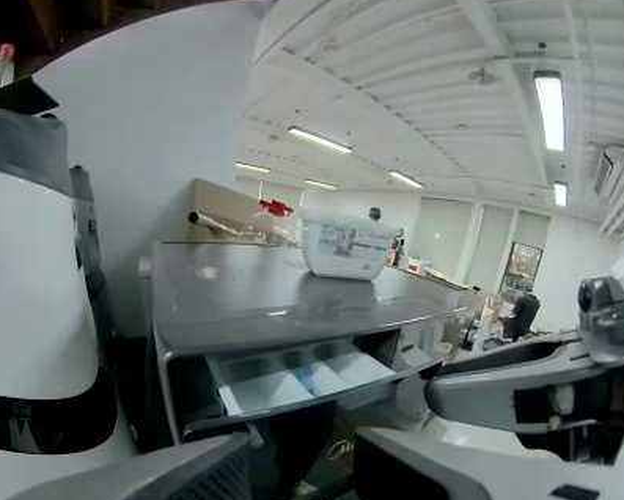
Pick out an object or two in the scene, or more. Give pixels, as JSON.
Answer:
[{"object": "drawer", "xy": [305, 376]}]

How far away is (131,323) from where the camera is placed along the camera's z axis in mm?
1190

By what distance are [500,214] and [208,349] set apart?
19.205ft

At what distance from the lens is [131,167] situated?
112.4cm

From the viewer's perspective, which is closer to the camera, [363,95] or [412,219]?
[363,95]

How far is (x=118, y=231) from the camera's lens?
1.11 meters

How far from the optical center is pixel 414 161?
4301 millimetres

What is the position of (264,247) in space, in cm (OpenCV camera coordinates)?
(-12.3, -0.8, 62.5)

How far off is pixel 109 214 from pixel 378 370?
4.849 ft

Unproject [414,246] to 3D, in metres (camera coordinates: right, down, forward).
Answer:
(2.246, -0.145, 5.159)

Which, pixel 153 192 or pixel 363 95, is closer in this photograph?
pixel 153 192

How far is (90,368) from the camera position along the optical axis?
0.812 feet

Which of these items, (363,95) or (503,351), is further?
(363,95)

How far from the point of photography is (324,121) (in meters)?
3.64

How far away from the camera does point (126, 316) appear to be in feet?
3.83

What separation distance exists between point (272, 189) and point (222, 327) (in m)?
6.08

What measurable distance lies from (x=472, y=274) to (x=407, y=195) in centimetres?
216.1

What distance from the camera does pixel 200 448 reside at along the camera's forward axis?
0.07m
